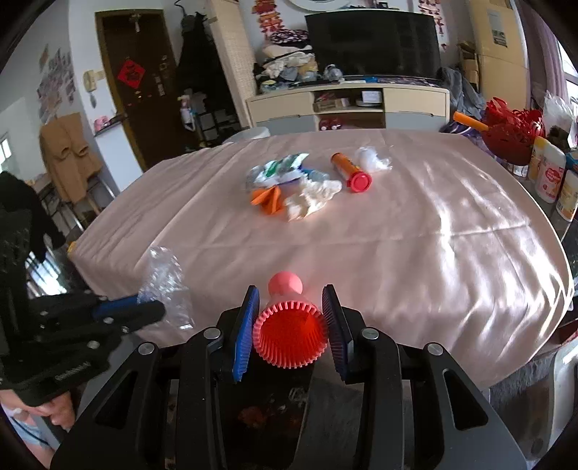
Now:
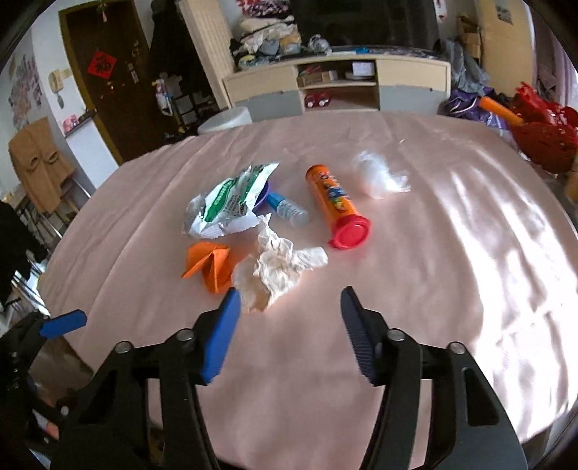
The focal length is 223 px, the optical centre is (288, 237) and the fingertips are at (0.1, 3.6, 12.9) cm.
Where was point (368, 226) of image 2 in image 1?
[369, 179]
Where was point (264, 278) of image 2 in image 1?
[306, 198]
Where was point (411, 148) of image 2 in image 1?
[397, 149]
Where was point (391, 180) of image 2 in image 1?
[379, 161]
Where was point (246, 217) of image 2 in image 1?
[294, 172]
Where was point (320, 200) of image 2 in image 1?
[338, 168]
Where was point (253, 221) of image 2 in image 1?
[298, 174]
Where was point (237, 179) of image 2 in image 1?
[281, 160]
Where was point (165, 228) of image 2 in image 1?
[224, 191]
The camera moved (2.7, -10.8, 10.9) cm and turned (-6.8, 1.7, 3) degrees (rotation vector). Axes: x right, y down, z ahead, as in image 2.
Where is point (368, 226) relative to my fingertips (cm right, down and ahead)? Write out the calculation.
Same point in image 1: (369, 179)
Lens distortion: too large to triangulate
Depth by eye ≈ 16.6 cm
Right of the camera ≈ 6.3 cm
Down from the camera ≈ -0.9 cm
From the fingertips = (right, down, depth) - fingertips = (6.3, -0.9, 16.6) - (0.1, 3.6, 12.9) = (6.2, -4.5, 3.7) cm
Between the fingers? no
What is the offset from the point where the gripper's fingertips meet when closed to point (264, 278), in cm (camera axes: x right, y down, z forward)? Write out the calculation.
Same point in image 1: (306, 198)
Lens distortion: small
Corrected for the turn = (306, 198) rotated by (6.8, -1.7, -3) degrees = (297, 169)
Shift in y = 169 - 278 = -109 px
Pixels from centre = 169 - 237 = -68 px
Depth = (focal length * move down - pixels from centre * move ahead) / shift = (223 * (-10.8) - (-68) * 10.9) / (-109) = (-2408.4 - (-741.2)) / (-109) = -1667.2 / (-109) = 15.3 cm
Right of the camera = (x - centre x) * depth / focal length = (264 - 288) * 15.3 / 223 = -1.6 cm
Down from the camera = (y - centre y) * depth / focal length = (278 - 237) * 15.3 / 223 = 2.8 cm
From the fingertips = (right, down, depth) - fingertips = (-1.6, 2.8, 15.3) - (0.1, 3.6, 12.9) = (-1.7, -0.8, 2.4) cm
Between the fingers? no
